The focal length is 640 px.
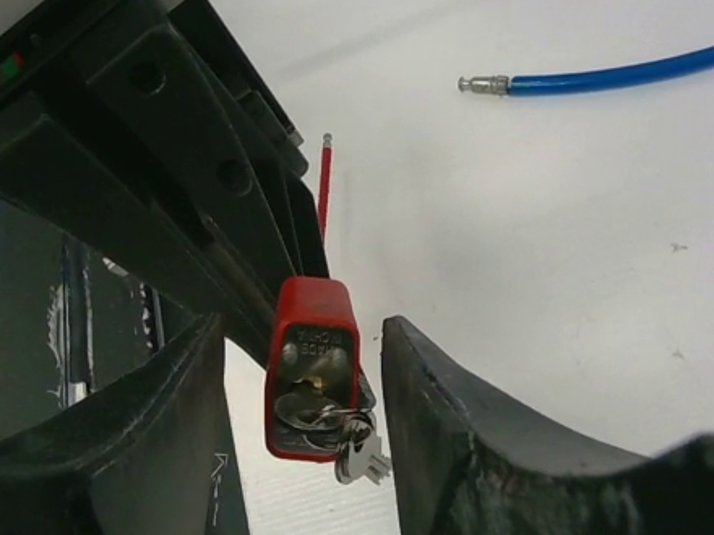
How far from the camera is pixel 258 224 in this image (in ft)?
0.525

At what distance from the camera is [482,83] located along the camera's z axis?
42.8 centimetres

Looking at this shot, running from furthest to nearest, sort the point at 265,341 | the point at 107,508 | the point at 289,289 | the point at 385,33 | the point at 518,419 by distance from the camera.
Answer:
the point at 385,33, the point at 265,341, the point at 289,289, the point at 518,419, the point at 107,508

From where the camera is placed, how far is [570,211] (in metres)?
0.380

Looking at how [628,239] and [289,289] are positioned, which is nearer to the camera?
[289,289]

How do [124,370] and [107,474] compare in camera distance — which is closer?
[107,474]

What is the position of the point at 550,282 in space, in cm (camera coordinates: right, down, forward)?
(10.7, 0.8, 36.2)

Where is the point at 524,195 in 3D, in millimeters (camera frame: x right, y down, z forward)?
(101, -44, 392)

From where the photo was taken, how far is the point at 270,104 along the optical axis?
0.192 meters

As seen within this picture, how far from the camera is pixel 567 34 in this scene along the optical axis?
1.446 feet

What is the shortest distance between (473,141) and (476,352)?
14.3 centimetres

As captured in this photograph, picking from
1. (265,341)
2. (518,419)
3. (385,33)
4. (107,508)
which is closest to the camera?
(107,508)

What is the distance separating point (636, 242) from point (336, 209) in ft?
0.585

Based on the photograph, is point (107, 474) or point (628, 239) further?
point (628, 239)

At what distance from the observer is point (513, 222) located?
1.261ft

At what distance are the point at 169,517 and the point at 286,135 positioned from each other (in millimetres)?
135

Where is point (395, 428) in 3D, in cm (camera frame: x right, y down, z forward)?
(0.7, 3.1, 12.4)

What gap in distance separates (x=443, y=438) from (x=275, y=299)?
95mm

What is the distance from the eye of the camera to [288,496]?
1.116ft

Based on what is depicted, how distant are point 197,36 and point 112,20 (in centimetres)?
4.7

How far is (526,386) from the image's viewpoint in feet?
1.113

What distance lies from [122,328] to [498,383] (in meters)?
0.241

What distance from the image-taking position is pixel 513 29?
45.4 centimetres
